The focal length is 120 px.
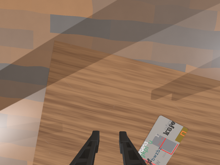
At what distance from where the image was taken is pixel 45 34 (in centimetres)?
18.1

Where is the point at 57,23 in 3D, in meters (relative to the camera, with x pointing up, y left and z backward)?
(0.091, 0.082, -0.179)

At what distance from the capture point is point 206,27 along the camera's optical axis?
6.84 inches

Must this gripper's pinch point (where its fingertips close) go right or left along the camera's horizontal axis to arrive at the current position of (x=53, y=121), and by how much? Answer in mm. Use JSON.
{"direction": "left", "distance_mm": 96}

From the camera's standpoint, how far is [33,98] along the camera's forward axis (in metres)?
0.194

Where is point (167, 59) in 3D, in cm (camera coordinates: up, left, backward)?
(3.6, -9.1, -18.1)

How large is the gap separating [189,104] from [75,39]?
0.211 meters

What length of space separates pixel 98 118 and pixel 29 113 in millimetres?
119

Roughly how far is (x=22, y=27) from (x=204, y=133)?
1.117ft

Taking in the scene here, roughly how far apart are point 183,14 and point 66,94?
0.218 metres

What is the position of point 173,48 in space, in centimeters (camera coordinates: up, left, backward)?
(5.2, -9.8, -17.9)

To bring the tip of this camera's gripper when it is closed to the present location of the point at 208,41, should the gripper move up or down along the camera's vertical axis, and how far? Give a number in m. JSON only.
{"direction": "up", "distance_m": 0.127}

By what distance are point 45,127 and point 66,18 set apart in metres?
0.183

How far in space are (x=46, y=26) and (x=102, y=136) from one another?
0.201 meters

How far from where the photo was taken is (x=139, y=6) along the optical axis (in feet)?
0.566

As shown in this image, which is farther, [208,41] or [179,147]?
[179,147]

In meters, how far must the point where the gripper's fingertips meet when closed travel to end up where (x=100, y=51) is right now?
0.123

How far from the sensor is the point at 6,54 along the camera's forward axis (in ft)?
0.612

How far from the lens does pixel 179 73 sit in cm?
18.2

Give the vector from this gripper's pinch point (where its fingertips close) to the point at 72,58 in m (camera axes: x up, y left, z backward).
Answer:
(0.104, 0.059, -0.045)

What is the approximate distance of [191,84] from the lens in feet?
0.604

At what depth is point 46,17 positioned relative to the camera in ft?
0.584

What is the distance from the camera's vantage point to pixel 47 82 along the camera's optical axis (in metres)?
0.190
